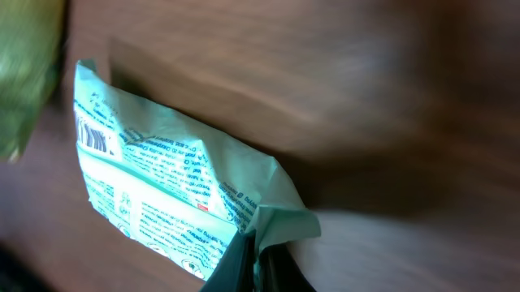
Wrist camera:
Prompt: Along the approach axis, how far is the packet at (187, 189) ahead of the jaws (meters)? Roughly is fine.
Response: 0.01 m

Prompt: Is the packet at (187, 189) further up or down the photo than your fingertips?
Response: up

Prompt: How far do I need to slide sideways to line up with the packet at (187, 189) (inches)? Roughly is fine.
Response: left by 1 in

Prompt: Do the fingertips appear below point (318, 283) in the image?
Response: no

